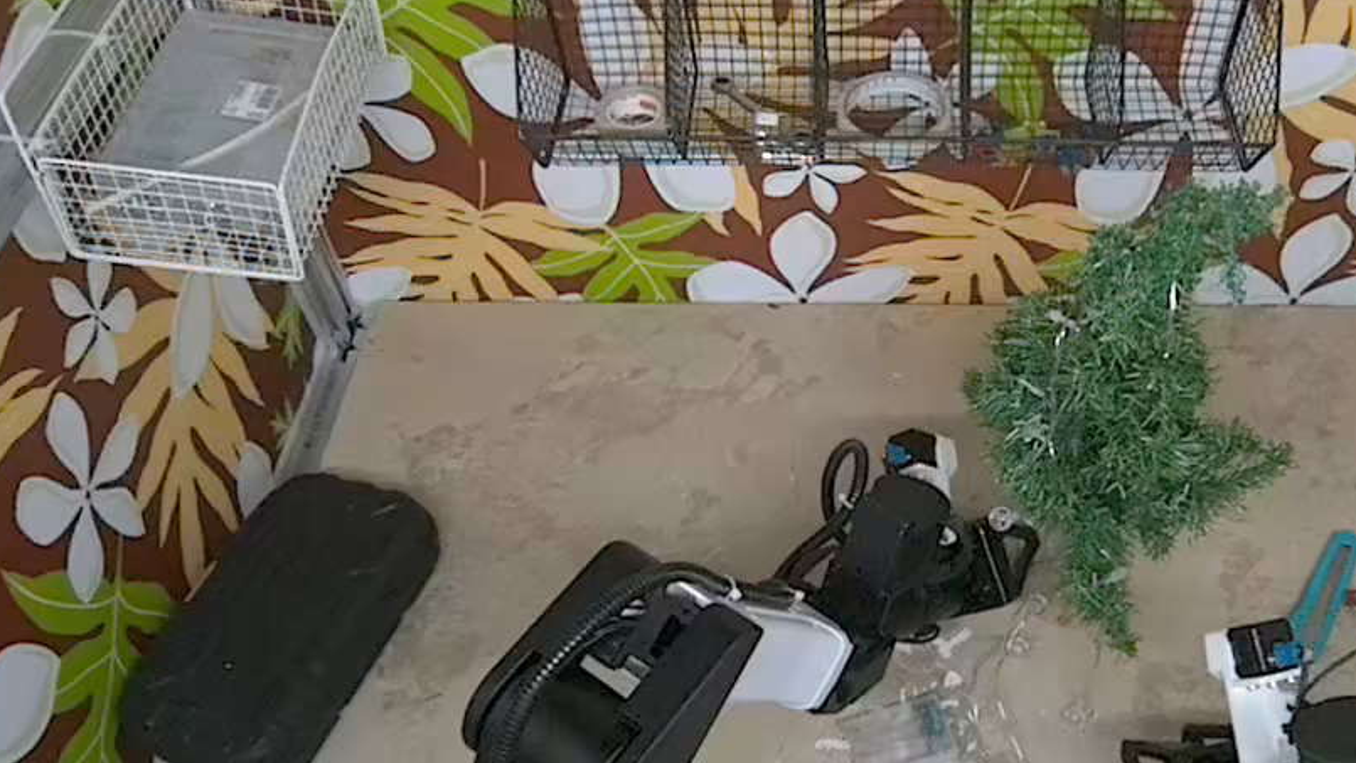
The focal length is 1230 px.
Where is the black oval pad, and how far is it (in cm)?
(258, 661), 91.8 cm
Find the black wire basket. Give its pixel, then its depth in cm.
(681, 22), 98.1 cm
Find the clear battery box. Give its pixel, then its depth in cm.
(925, 738), 94.3 cm
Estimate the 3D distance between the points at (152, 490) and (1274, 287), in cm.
103.7
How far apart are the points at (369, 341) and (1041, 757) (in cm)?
76.0
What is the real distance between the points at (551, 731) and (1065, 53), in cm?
69.9
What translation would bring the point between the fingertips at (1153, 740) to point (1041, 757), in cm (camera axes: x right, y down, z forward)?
-6.1, 3.8, 10.4
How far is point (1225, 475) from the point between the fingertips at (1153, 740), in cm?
19.8
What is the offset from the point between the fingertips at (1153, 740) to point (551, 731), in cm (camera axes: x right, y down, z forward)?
-34.1, -7.0, -27.1
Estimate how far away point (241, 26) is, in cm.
95.0
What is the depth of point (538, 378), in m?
1.19
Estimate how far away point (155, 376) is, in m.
0.96
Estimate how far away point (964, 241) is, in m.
1.20
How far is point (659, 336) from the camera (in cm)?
123.2
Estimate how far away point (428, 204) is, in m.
1.17
